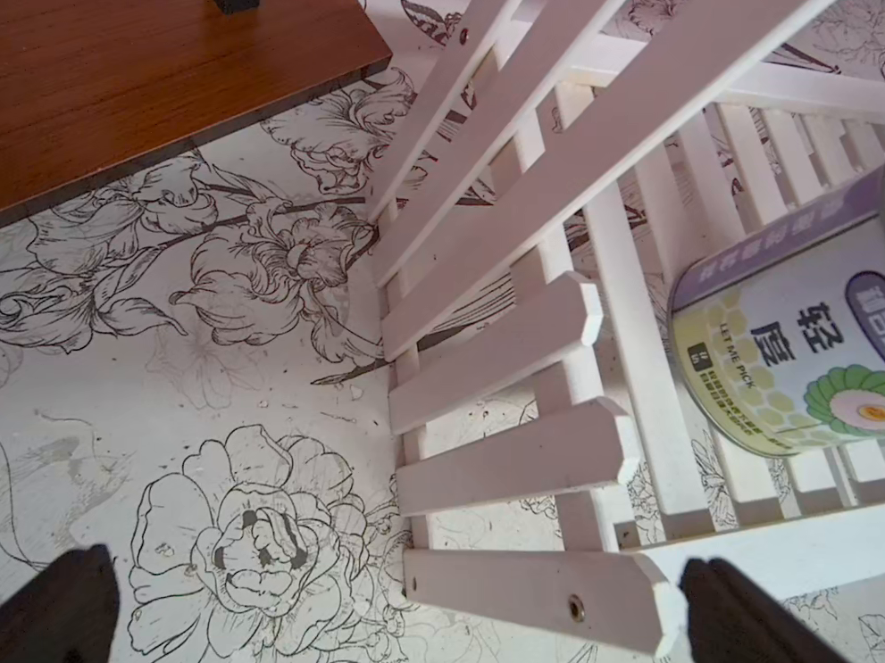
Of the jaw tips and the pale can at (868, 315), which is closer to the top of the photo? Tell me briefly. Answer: The pale can at (868, 315) is closer to the top edge than the jaw tips.
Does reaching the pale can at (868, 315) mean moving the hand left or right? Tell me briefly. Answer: Right, no doubt.
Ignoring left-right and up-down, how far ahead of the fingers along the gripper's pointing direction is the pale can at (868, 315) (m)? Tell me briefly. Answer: Roughly 0.074 m ahead of the tips.
